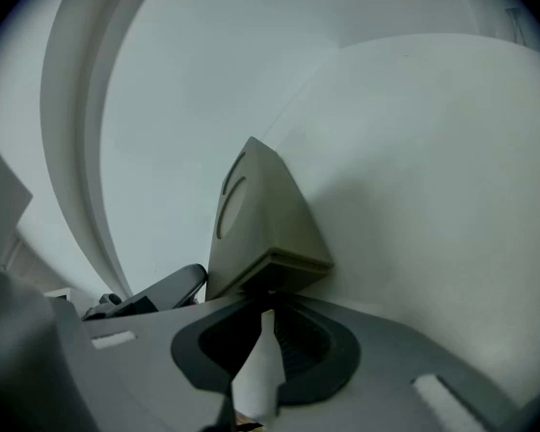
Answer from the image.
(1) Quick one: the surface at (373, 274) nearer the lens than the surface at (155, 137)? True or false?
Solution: true
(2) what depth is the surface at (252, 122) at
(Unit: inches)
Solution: 16.1
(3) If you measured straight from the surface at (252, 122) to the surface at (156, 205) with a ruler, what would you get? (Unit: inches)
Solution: 21.4
